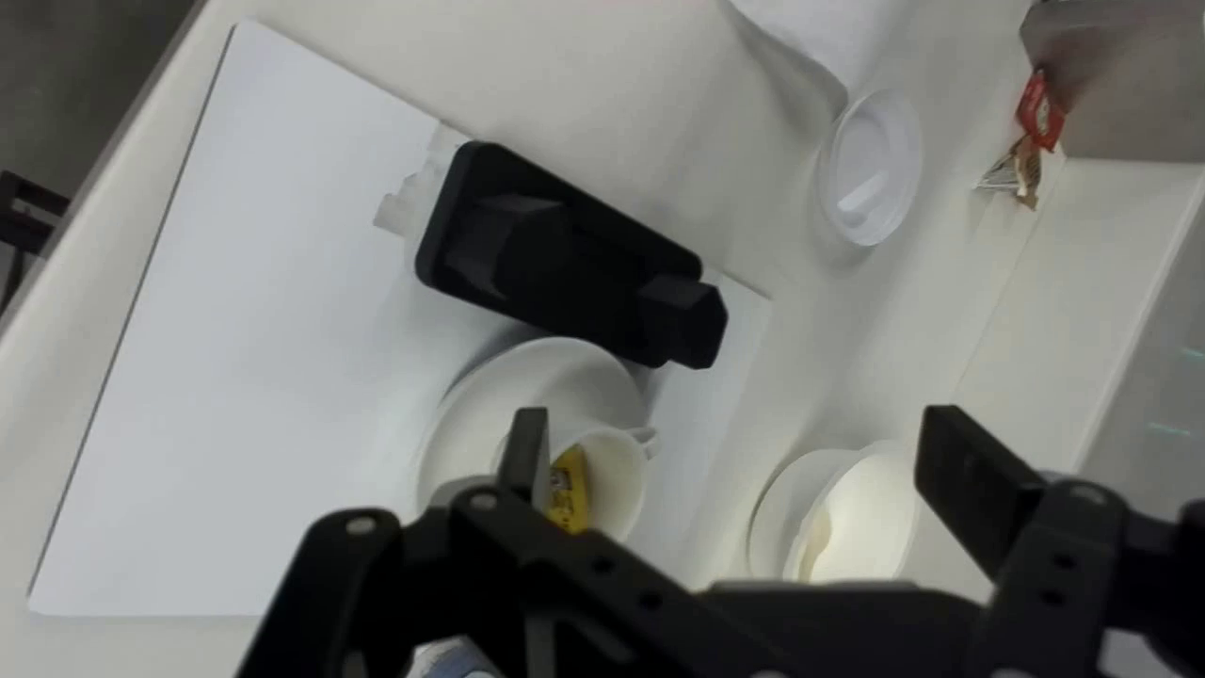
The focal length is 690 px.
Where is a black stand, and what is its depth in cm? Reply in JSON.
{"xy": [584, 264], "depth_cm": 30.2}
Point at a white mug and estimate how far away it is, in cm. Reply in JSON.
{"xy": [621, 471], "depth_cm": 29.4}
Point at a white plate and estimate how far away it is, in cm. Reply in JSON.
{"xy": [537, 377], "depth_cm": 30.4}
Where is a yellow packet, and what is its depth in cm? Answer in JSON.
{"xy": [570, 491], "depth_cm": 29.4}
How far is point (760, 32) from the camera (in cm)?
35.4
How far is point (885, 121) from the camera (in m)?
0.424
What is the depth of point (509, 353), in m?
0.287
